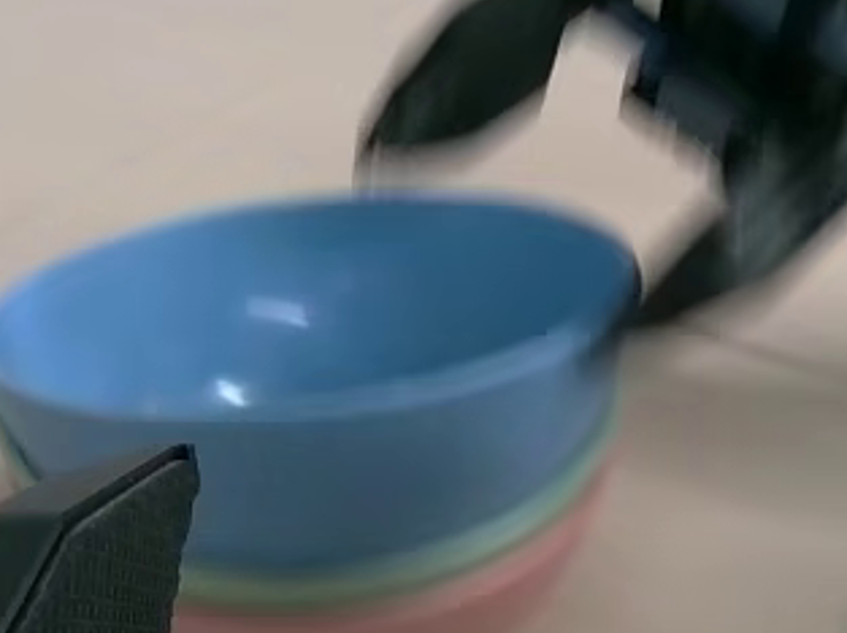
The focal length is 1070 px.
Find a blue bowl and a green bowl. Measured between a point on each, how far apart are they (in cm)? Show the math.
Blue bowl: at (480, 377), depth ~ 17.6 cm
Green bowl: at (372, 582), depth ~ 18.1 cm
Difference in the image plane ~ 3.9 cm
Depth difference = 18.1 - 17.6 = 0.5 cm
Distance = sqrt(difference in the image plane**2 + depth difference**2) = sqrt(3.9**2 + 0.5**2) = 3.9 cm
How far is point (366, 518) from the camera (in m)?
0.175
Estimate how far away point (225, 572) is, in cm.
17.6
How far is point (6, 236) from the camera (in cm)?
40.0
